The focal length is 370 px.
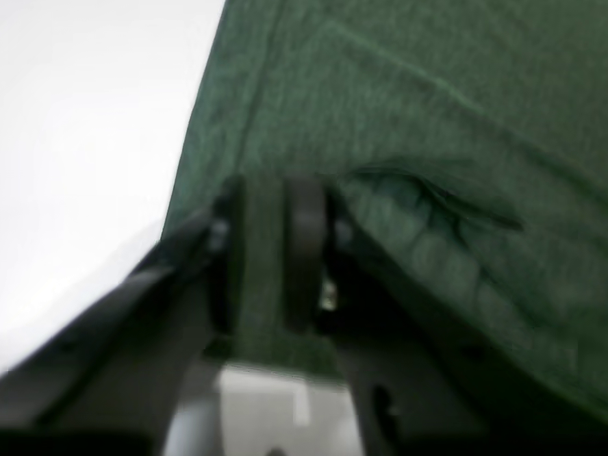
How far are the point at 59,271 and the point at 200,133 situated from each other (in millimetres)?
68

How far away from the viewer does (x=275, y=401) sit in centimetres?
13.9

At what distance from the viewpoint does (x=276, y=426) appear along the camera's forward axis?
5.46 inches

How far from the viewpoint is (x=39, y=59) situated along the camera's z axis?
122mm

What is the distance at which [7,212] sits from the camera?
11.3 cm

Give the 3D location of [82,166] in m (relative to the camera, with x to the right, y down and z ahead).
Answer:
(-0.077, -0.021, 0.123)

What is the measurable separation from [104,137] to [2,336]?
0.072 metres

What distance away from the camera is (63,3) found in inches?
5.04

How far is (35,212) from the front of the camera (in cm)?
11.6

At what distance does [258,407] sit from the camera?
5.39 inches

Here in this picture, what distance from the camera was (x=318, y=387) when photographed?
0.145m

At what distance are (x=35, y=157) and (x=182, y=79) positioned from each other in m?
0.059

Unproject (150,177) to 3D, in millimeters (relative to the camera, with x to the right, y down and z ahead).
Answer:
(-56, -18, 131)

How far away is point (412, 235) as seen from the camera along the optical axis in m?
0.158

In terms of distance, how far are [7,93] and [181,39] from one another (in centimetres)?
6.4

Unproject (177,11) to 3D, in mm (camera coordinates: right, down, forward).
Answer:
(-50, -86, 144)

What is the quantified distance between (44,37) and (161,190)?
0.067 m
